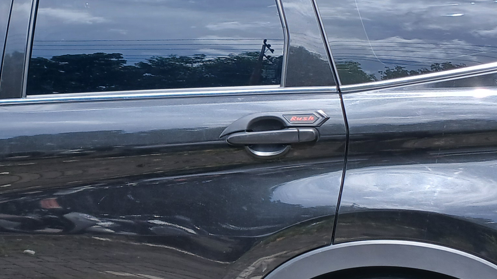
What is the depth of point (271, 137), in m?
2.637
